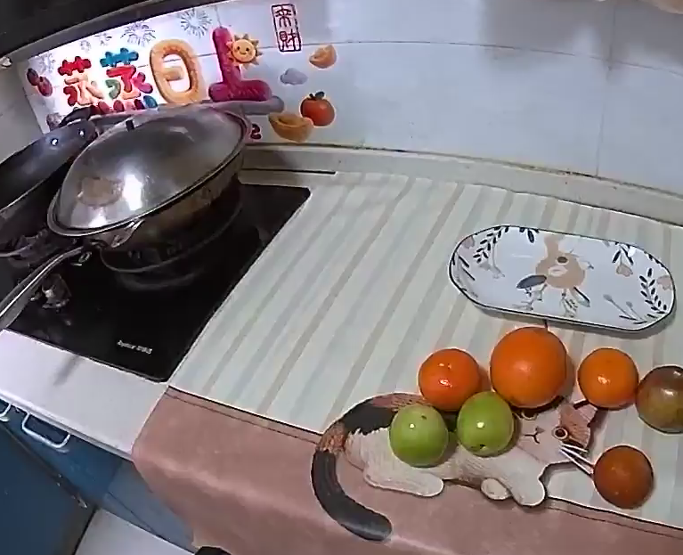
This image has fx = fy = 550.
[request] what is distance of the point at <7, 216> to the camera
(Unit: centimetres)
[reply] Approximately 84.3 centimetres.
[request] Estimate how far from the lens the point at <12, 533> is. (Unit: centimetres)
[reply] Roughly 112.1 centimetres.
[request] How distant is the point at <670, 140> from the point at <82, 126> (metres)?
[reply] 1.097 metres or so.
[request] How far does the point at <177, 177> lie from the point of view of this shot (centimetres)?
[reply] 69.8 centimetres or so.
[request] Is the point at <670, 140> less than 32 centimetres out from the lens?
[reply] Nope
